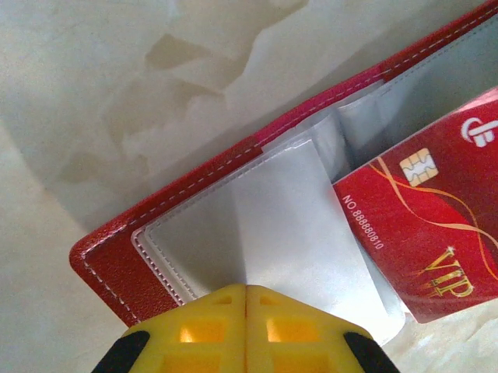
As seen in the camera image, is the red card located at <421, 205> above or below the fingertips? Above.
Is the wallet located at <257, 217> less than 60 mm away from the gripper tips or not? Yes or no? Yes.
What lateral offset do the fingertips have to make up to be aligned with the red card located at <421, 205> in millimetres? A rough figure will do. right 56
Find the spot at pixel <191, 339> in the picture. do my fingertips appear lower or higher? Higher.
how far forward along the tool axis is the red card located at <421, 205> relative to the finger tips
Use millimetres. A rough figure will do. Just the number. 16
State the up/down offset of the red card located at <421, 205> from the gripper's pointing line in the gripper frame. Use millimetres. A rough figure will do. up 24
